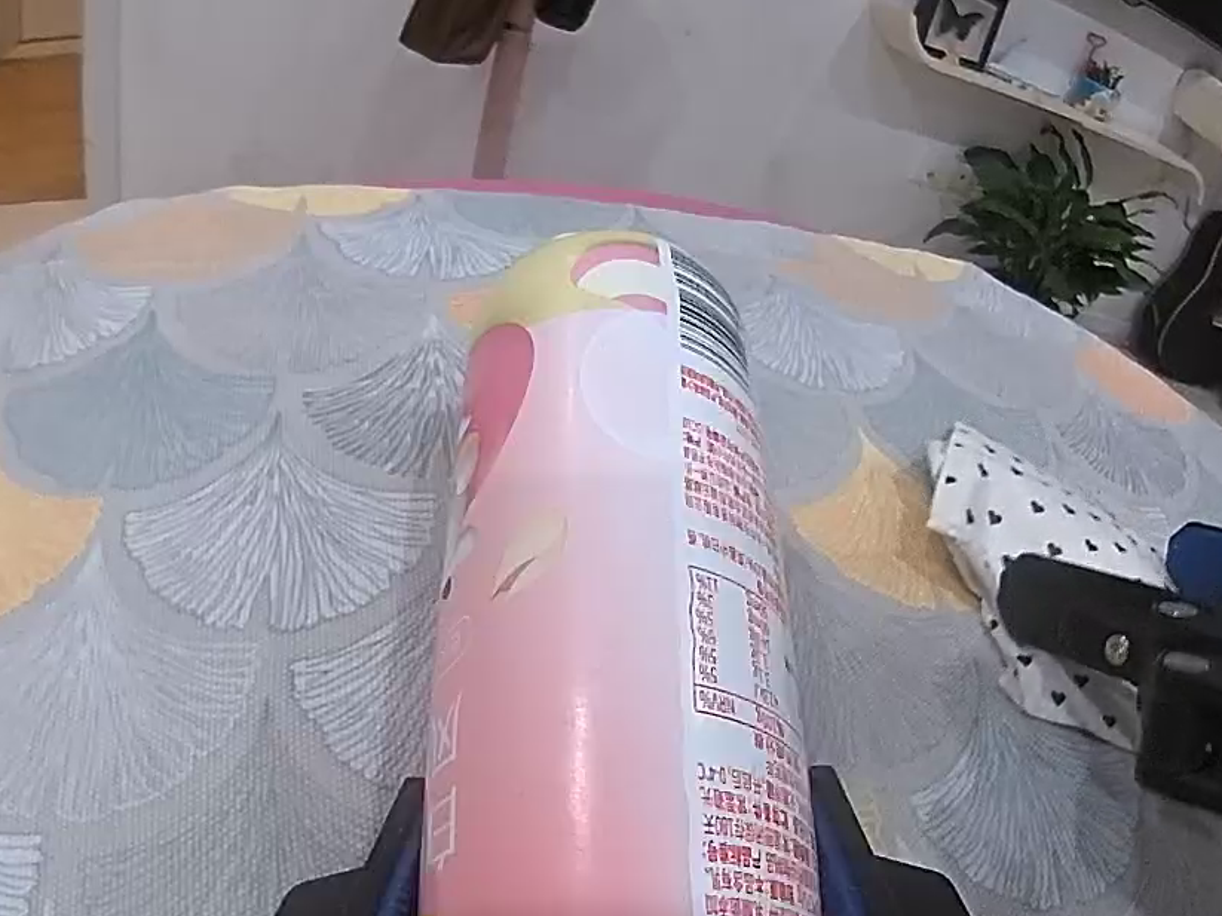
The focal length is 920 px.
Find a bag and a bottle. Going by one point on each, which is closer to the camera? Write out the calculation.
Bag: pixel (455, 23), depth: about 103.0 cm
Bottle: pixel (619, 906), depth: about 8.5 cm
Compare the depths: 8.5 < 103.0
Closer: bottle
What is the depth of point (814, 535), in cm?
19.5
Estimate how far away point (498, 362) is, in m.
0.133
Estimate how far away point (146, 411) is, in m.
0.170
